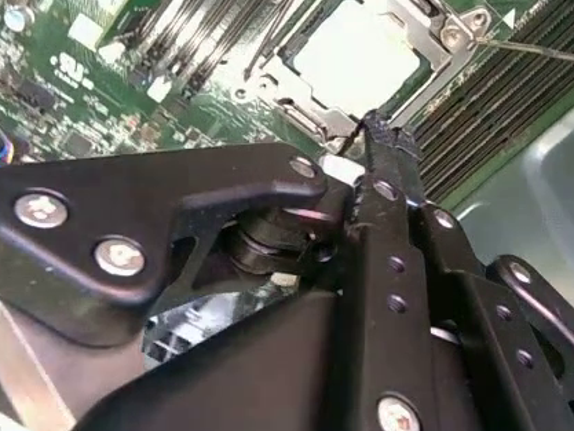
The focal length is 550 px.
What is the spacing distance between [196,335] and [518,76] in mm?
246

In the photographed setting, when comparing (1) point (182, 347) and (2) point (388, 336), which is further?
(1) point (182, 347)

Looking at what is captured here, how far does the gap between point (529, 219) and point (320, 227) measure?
151 mm

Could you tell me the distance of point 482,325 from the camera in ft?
0.28

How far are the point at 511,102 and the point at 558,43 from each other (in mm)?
32

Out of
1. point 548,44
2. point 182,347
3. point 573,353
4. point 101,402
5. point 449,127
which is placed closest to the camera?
point 101,402

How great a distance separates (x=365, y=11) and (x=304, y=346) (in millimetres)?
174

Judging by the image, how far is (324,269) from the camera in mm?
107

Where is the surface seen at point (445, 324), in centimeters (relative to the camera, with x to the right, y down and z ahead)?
(2.8, 1.9, 9.6)

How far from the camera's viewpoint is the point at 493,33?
0.728 feet

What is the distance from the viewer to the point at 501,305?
0.305 feet

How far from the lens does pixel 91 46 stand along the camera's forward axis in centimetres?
24.3

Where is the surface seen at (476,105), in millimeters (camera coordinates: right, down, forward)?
(86, -50, 238)

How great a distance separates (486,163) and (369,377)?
0.699 feet

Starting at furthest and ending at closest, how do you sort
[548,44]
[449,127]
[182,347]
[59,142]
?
[182,347], [59,142], [449,127], [548,44]

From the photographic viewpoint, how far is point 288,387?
69 millimetres

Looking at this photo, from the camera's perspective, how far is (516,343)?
0.08 metres

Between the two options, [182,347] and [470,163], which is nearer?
[470,163]

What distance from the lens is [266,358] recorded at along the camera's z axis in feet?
0.24

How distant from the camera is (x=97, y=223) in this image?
0.247 feet

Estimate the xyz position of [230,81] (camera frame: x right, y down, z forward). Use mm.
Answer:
(-25, -60, 246)

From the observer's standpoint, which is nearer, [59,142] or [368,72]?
[368,72]
